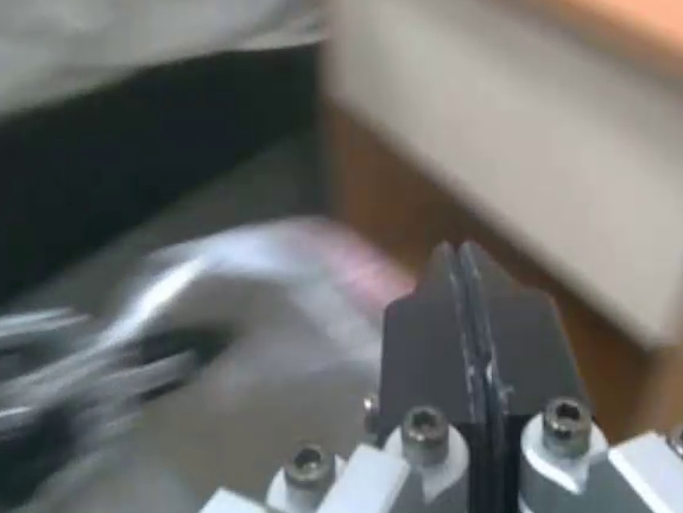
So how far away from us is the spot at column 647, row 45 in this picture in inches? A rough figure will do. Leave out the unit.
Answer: 13
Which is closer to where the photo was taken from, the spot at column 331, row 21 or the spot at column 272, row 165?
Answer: spot at column 331, row 21
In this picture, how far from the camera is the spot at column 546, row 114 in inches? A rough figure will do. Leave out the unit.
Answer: 16
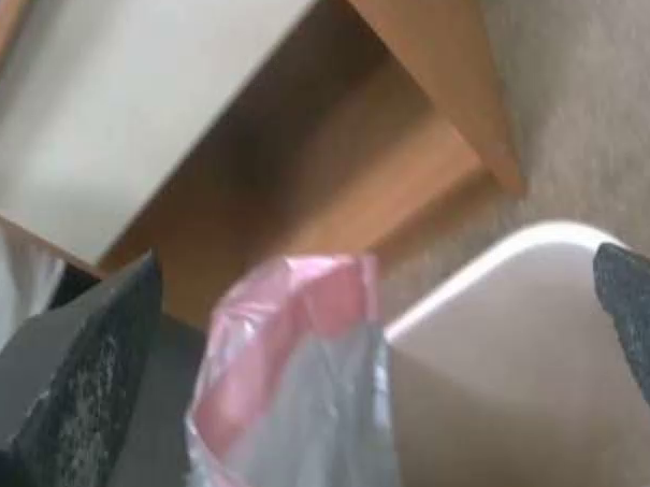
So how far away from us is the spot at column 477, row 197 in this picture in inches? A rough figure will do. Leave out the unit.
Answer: 22
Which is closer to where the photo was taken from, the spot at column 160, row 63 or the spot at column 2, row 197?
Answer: spot at column 160, row 63
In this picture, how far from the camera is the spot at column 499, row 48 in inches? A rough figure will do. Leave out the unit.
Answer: 25
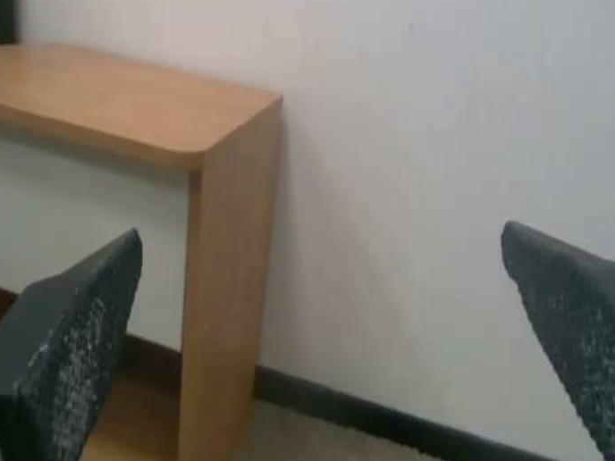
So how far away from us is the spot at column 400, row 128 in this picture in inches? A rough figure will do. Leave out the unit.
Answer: 27
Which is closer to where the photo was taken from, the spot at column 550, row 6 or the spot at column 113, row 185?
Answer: spot at column 113, row 185
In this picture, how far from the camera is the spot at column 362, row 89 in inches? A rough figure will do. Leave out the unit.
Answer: 27
